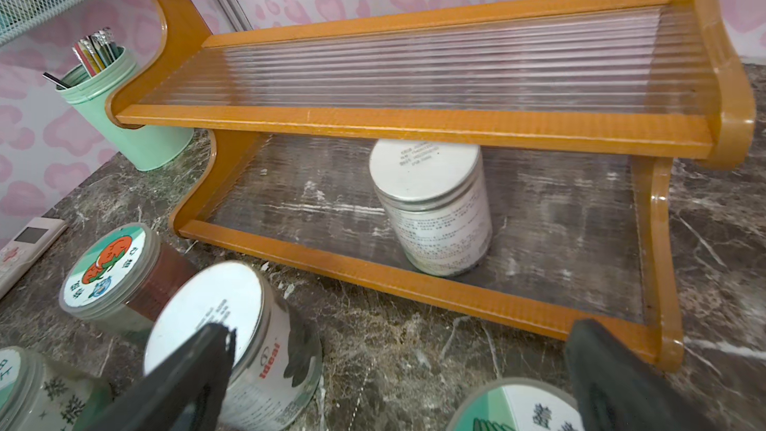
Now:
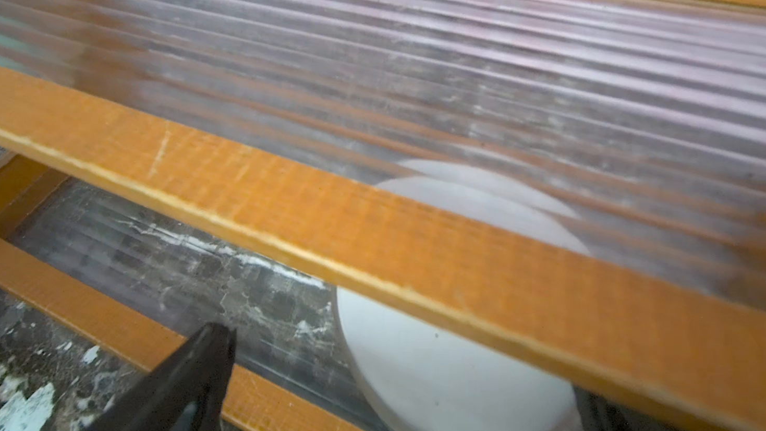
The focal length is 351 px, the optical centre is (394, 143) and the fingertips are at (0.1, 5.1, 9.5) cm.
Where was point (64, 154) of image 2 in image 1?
[265, 122]
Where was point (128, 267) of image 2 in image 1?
[273, 225]
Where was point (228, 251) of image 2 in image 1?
[327, 207]
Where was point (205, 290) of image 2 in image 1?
[319, 227]
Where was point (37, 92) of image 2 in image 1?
[241, 109]
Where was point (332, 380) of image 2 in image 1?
[395, 252]
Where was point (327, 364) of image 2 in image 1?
[391, 246]
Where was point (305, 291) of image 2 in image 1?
[374, 216]
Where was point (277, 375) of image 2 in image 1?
[364, 256]
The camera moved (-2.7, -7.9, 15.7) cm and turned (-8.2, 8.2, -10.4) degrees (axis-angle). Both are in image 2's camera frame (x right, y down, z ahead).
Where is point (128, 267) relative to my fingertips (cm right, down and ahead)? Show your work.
Match in image 1: (273, 225)
Lens distortion: small
Corrected for the turn = (273, 225) rotated by (8.2, -8.2, 10.4) degrees = (207, 148)
Disparity in y = 148 - 267 = -119 px
Pixels from centre = 148 - 143 = 5 px
Depth = (focal length * move down - pixels from centre * move ahead) / disparity = (351 * (-7.9) - 5 * 15.7) / (-119) = (-2772.9 - 78.5) / (-119) = -2851.4 / (-119) = 24.0 cm
Right of the camera ~ -18.3 cm
Down from the camera ~ 7.9 cm
Offset = (right, down, depth) - fingertips = (-18.3, 7.9, 24.0) - (0.1, 5.1, 9.5) = (-18.4, 2.8, 14.5) cm
Would closing now pinch that exact spot? no
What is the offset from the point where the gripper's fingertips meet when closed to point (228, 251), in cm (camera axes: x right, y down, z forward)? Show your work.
Match in image 1: (327, 207)
Lens distortion: small
Corrected for the turn = (327, 207) rotated by (8.2, -8.2, 10.4) degrees = (268, 140)
Disparity in y = 140 - 251 = -111 px
Pixels from centre = 140 - 143 = -3 px
Depth = (focal length * move down - pixels from centre * move ahead) / disparity = (351 * (-7.9) - (-3) * 15.7) / (-111) = (-2772.9 - (-47.1)) / (-111) = -2725.8 / (-111) = 24.6 cm
Right of the camera ~ -11.6 cm
Down from the camera ~ 7.0 cm
Offset = (right, down, depth) - fingertips = (-11.6, 7.0, 24.6) - (0.1, 5.1, 9.5) = (-11.7, 1.9, 15.1) cm
Would closing now pinch that exact spot? no
